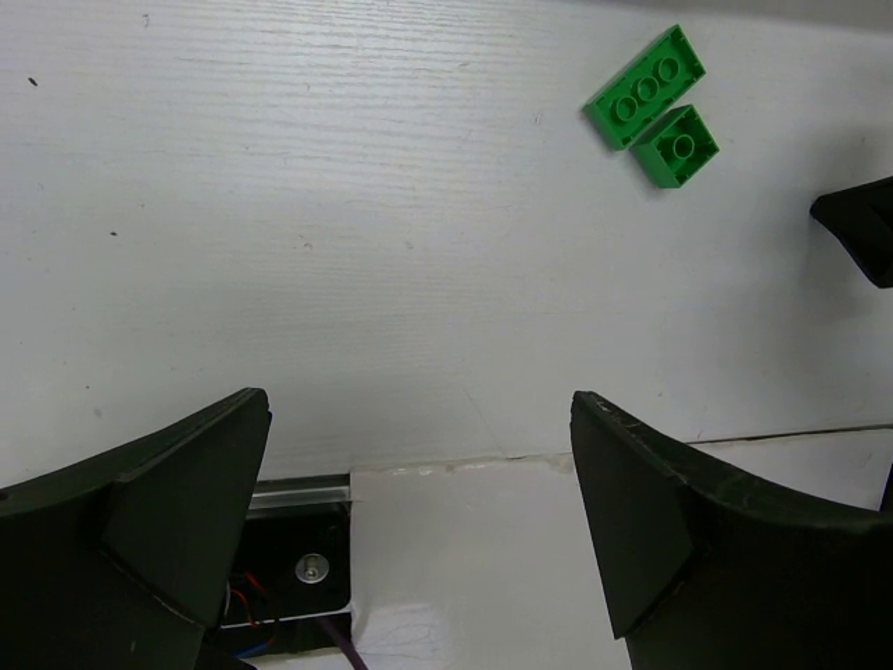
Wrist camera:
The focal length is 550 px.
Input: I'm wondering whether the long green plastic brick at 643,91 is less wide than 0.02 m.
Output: No.
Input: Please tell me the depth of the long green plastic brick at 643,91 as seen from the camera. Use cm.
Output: 30.1 cm.
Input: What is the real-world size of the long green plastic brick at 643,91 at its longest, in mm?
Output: 67 mm.
